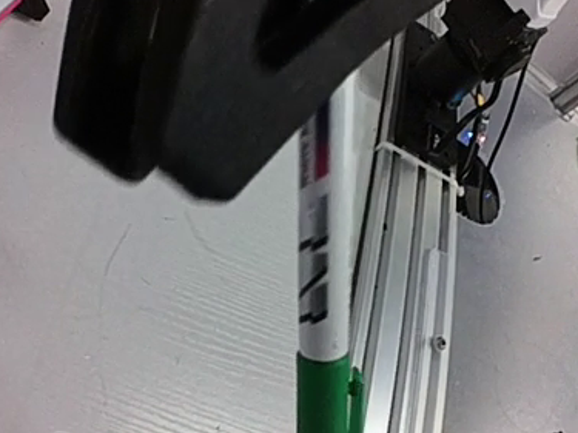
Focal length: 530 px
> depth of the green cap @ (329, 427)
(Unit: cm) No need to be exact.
About 10 cm.
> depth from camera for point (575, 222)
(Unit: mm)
About 597 mm.
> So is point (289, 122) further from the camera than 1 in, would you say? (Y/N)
Y.
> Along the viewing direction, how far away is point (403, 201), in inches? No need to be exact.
About 18 in.
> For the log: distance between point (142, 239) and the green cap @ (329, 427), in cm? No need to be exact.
About 25 cm.
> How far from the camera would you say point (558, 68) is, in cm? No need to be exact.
About 69 cm.
